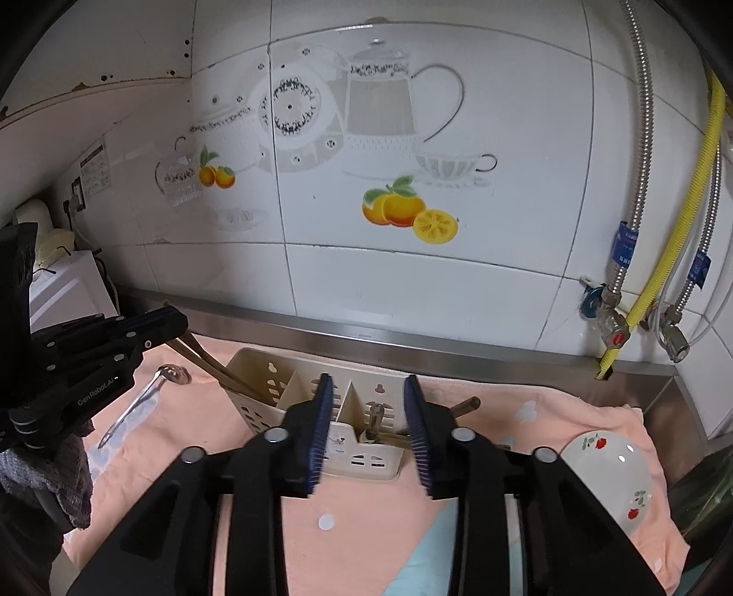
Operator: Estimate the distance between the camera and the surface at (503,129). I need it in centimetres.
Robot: about 19.5 centimeters
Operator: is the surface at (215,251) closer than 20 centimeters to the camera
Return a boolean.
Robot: false
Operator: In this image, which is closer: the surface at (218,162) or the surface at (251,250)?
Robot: the surface at (218,162)
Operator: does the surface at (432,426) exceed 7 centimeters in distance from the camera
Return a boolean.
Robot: true
